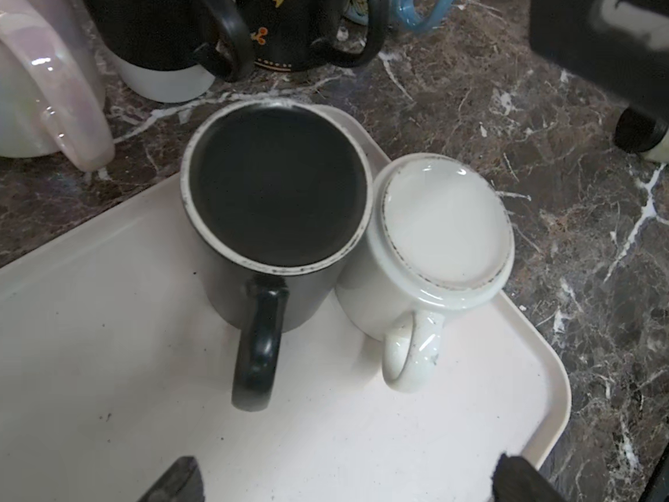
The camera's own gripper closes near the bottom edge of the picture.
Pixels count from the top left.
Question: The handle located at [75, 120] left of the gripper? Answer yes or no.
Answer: Yes

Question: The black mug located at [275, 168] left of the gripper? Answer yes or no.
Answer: Yes

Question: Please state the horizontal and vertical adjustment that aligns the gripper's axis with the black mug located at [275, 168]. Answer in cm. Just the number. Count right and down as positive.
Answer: [-2.9, -4.7]

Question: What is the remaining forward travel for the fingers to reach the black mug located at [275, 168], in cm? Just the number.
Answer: 10.1

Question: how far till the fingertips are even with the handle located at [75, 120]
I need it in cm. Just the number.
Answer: 12.3

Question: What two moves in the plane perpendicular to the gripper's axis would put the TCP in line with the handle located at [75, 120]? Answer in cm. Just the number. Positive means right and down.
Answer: [-12.2, -6.2]

